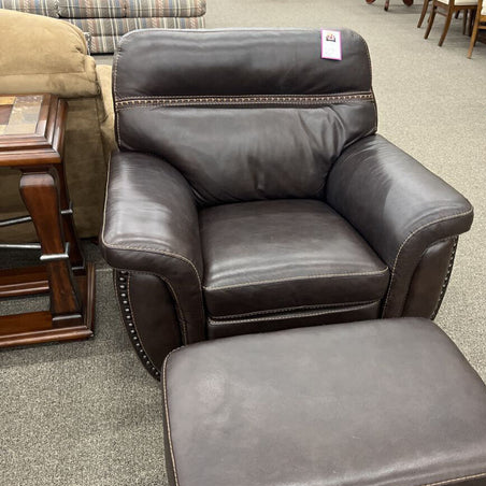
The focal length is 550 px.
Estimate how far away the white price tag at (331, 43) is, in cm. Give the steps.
Opposite edges: (331, 30), (331, 60)
Actual size ~ 10.3 cm
Size in pixels = 60 - 30 = 30 px
Distance = focal length * actual size / size in pixels = 550 * 10.3 / 30 = 188.8 cm
